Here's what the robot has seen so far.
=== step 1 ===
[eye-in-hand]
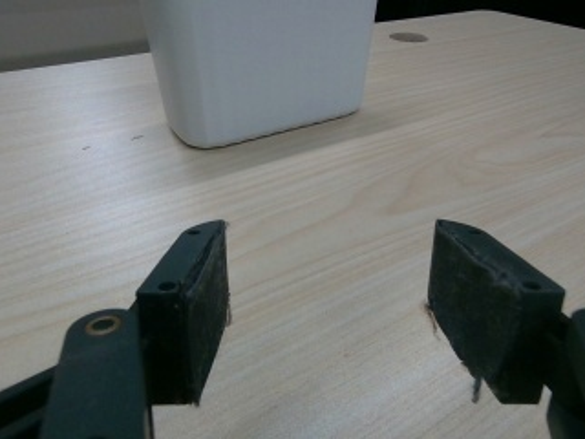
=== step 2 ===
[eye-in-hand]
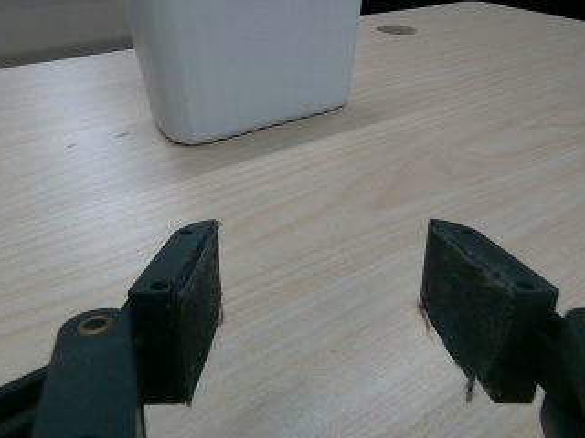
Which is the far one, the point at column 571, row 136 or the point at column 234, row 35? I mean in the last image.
the point at column 571, row 136
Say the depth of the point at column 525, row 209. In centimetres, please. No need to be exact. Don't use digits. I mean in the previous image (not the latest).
twenty-one centimetres
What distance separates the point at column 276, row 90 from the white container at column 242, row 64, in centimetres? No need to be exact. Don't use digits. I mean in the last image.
three centimetres
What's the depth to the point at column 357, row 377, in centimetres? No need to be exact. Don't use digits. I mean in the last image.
thirteen centimetres
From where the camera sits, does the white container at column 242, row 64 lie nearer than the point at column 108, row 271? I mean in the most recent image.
no
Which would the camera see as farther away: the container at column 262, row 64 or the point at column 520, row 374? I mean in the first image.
the container at column 262, row 64
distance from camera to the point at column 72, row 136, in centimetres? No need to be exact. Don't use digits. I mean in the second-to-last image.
twenty-seven centimetres
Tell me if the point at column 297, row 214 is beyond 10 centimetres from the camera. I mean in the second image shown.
yes
